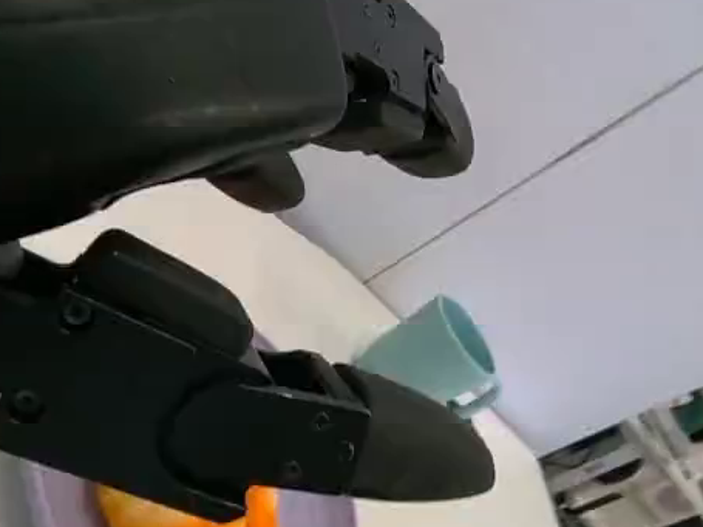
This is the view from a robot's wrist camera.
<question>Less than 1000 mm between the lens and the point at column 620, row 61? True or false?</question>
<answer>True</answer>
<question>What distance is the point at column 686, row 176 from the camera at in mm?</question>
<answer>~552 mm</answer>
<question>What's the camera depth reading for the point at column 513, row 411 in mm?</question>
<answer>~769 mm</answer>
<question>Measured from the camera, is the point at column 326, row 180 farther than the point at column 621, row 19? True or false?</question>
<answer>True</answer>
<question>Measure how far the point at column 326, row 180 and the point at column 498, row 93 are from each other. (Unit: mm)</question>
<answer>~171 mm</answer>
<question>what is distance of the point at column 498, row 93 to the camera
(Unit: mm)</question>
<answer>~515 mm</answer>
